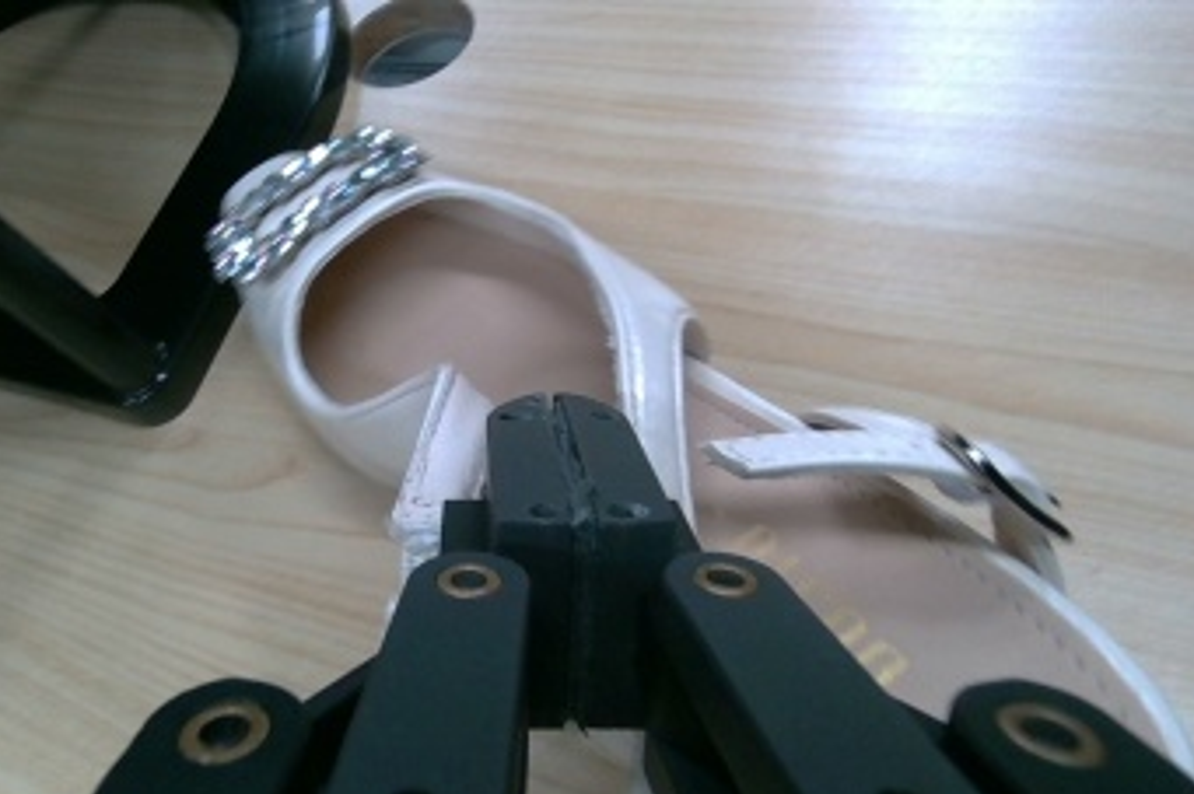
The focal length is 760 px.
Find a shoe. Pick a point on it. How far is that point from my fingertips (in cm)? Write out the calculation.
Where the fingertips would meet: at (548, 463), depth ≈ 11.2 cm
Shoe: at (435, 299), depth ≈ 19.9 cm
Ahead = object depth − fingertip depth = 19.9 − 11.2 = 8.7 cm
Right of the fingertips ≈ -2.2 cm
Down from the fingertips ≈ -3.8 cm
Straight-line distance = √(ahead² + right² + down²) = √(8.7² + (-2.2)² + (-3.8)²) = 9.7 cm
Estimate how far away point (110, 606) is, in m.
0.199
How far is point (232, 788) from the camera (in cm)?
5.1
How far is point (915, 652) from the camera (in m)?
0.136
